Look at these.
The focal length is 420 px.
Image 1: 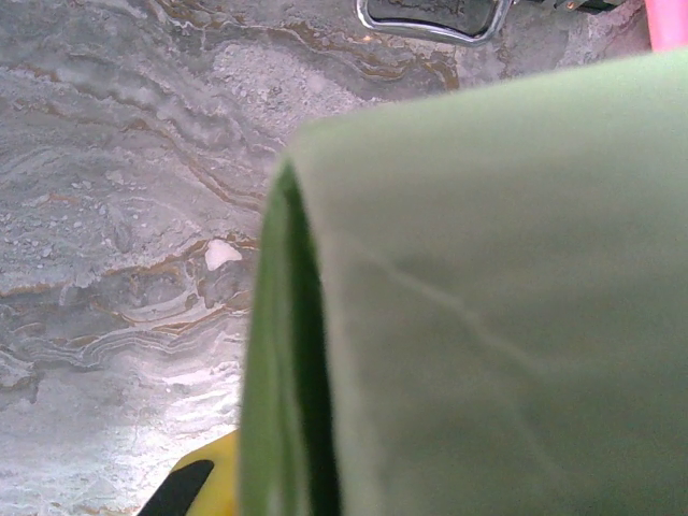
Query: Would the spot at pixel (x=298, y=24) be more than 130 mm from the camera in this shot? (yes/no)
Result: Yes.
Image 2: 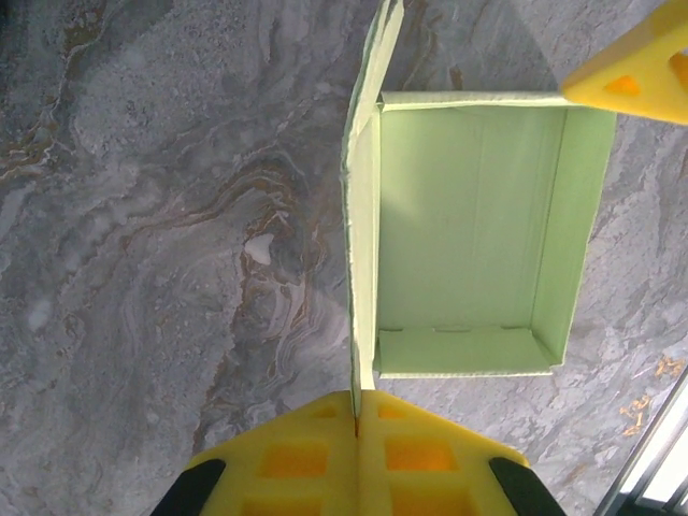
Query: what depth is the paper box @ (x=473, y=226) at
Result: About 251 mm.
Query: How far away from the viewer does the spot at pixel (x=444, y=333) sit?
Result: About 273 mm.
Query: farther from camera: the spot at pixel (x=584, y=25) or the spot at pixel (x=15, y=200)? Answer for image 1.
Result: The spot at pixel (x=584, y=25).
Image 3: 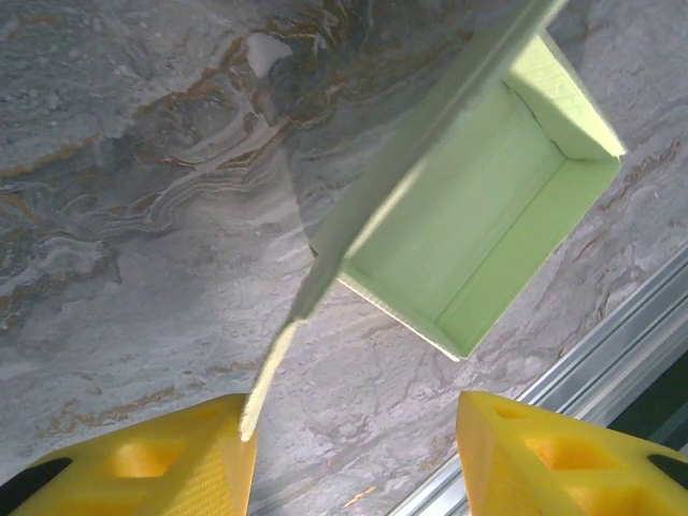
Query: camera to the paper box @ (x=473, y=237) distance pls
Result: About 267 mm.
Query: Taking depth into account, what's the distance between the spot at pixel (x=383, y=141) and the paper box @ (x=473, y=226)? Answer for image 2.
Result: About 74 mm.
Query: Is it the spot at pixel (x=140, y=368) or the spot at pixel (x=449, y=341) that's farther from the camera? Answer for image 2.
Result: The spot at pixel (x=140, y=368).
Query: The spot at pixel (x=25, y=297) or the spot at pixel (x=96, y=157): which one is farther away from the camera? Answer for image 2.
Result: The spot at pixel (x=25, y=297).
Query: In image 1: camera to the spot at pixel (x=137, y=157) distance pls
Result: About 251 mm.
